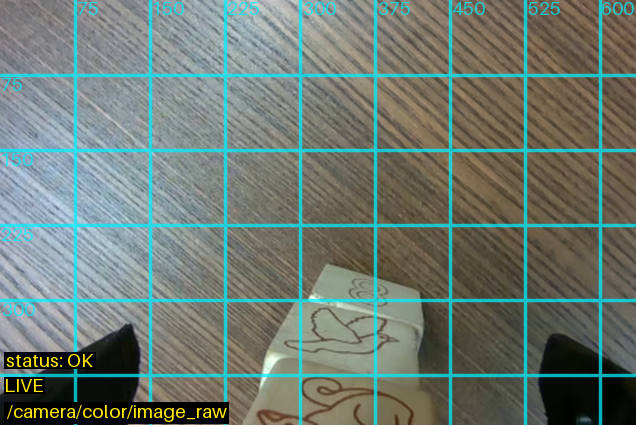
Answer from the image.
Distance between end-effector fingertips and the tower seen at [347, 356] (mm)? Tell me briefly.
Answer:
Estimated at 6 millimeters.
